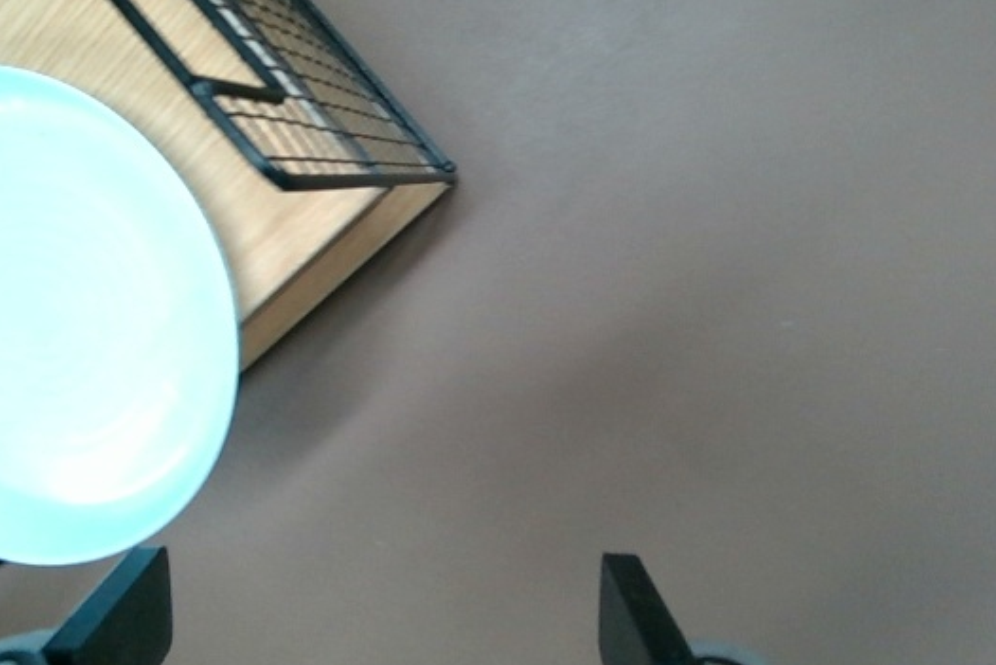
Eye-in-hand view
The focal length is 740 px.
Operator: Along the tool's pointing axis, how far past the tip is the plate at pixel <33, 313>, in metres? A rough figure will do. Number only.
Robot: 0.12
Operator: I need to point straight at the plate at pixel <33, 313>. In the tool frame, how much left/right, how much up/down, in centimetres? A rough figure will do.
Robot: 15 to the left / 4 up
